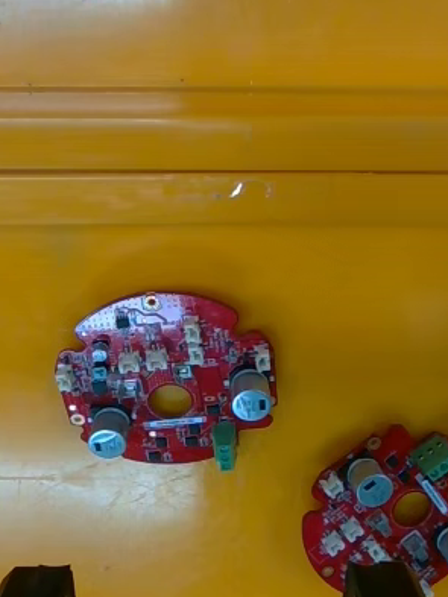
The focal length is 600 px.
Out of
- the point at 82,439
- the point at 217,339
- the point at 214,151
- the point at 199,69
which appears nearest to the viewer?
the point at 214,151

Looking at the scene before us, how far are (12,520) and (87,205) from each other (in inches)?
7.50

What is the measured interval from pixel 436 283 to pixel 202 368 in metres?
0.103

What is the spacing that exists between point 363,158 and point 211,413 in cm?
13.7

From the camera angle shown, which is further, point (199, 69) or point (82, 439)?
point (82, 439)

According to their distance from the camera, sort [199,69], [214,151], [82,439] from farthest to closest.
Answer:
[82,439] → [199,69] → [214,151]

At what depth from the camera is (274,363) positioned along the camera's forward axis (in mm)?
250

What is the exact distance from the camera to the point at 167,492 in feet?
0.930

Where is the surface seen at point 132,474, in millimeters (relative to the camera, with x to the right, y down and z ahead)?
(-43, 83, 279)

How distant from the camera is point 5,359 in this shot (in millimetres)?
257

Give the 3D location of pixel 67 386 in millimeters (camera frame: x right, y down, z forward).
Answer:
(-65, 37, 246)

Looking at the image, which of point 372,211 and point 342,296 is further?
point 342,296

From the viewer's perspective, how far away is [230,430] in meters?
0.261

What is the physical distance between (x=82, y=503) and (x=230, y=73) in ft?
0.674

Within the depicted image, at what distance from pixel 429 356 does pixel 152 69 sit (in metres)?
0.164

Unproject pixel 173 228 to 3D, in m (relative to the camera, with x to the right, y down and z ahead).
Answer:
(-0.020, -0.028, 0.237)

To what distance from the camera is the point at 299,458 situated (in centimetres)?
27.7

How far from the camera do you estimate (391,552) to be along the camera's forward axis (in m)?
0.282

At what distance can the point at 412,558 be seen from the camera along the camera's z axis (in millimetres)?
287

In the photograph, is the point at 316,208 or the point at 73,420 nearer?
the point at 316,208

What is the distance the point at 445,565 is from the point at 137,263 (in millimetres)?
207

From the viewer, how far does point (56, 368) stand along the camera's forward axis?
0.803 feet

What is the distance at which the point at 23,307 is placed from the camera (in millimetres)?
249
